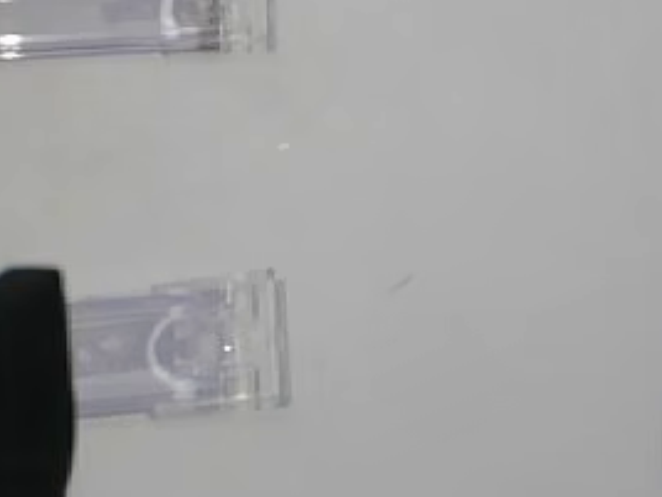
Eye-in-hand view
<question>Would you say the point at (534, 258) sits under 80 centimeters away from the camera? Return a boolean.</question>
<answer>True</answer>
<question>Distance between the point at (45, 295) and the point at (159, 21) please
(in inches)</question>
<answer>Going straight from the point at (45, 295) to the point at (159, 21) covers 12.2 inches.</answer>
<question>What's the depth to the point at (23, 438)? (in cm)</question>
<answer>Measured from the camera, the point at (23, 438) is 11.0 centimeters away.</answer>
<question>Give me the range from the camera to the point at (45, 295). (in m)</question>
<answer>The z-distance from the camera to the point at (45, 295) is 0.114 meters.</answer>
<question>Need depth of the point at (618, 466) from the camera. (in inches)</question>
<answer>The point at (618, 466) appears at a camera distance of 13.0 inches.</answer>
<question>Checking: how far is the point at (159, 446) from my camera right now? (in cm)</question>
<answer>The point at (159, 446) has a depth from the camera of 33.7 centimeters.</answer>
